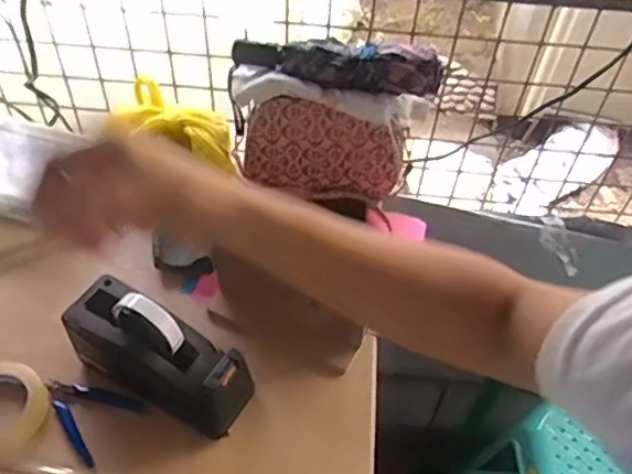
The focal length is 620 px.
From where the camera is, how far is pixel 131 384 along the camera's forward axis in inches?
26.60

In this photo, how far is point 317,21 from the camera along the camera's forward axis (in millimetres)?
875

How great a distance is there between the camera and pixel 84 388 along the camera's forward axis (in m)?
0.691

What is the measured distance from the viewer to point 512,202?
1.093m

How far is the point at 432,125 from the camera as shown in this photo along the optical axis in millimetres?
960

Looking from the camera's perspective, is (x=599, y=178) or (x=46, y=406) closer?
(x=46, y=406)

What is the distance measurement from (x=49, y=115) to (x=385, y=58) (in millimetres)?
561

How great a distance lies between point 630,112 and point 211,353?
0.720 meters

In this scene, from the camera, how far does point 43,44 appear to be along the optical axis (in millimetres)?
934

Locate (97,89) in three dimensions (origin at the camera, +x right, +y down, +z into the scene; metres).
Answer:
(-0.345, -0.230, 0.983)

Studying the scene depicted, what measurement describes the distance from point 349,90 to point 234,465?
0.505m

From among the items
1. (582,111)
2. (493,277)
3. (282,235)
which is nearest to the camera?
(282,235)

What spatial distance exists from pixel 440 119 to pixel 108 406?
0.623 meters

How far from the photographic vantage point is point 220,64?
36.61 inches

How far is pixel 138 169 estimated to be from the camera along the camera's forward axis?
0.337 metres

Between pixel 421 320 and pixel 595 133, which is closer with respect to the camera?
pixel 421 320

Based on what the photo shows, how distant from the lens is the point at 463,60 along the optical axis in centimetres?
89.9

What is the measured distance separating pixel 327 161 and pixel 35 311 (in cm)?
44.9

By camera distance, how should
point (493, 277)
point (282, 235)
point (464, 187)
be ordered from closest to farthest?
1. point (282, 235)
2. point (493, 277)
3. point (464, 187)

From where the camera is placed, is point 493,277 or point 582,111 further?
point 582,111

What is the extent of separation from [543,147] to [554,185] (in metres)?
0.090

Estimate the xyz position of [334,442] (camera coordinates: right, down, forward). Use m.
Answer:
(0.021, 0.231, 0.674)

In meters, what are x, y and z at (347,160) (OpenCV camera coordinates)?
(0.045, -0.107, 0.899)
